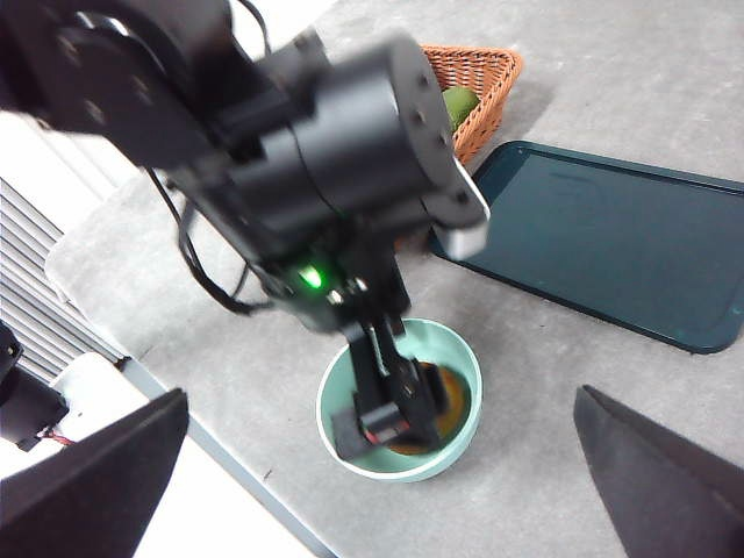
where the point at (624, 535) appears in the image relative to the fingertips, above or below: Below
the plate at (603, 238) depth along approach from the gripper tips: 0.323 m
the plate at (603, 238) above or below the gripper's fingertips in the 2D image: Above
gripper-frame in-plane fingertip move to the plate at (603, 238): Right by 0.188 m, then down by 0.059 m
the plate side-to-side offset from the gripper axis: Right by 0.188 m
